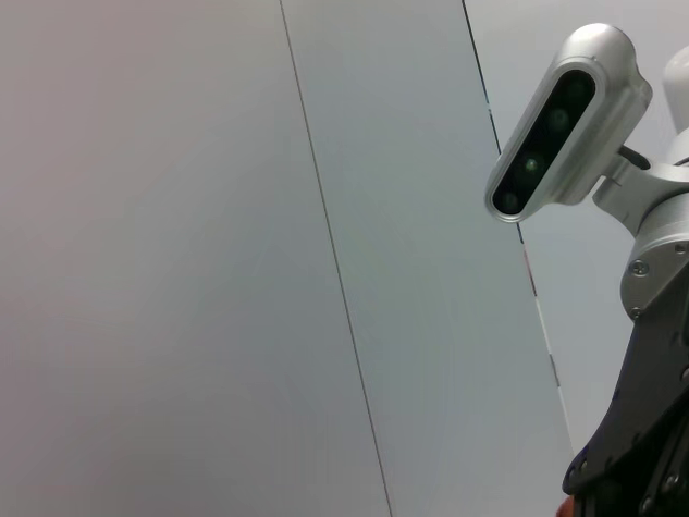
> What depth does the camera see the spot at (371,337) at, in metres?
approx. 0.645 metres
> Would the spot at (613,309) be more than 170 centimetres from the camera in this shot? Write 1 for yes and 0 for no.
0
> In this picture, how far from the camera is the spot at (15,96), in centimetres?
approx. 43.8 centimetres
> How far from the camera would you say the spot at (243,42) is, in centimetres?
approx. 60.1 centimetres
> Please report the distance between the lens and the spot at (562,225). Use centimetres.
approx. 89.5 centimetres
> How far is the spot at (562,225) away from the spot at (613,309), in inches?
approx. 5.0 inches
